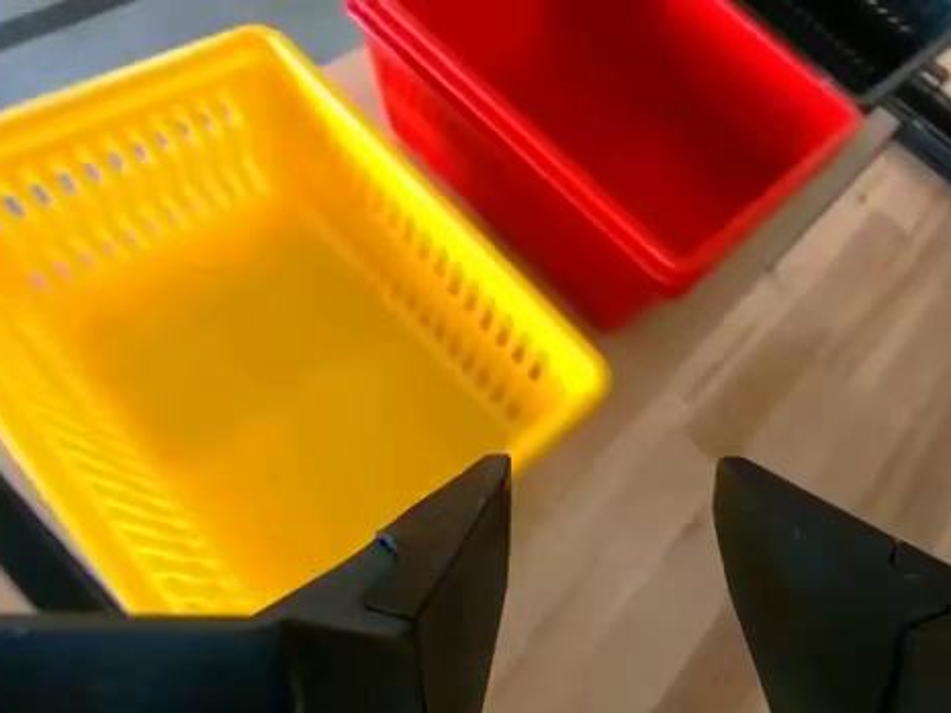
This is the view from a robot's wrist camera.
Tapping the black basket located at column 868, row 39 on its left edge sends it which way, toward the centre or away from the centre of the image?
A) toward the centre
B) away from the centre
B
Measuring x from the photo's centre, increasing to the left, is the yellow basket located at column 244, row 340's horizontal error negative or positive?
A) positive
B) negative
A
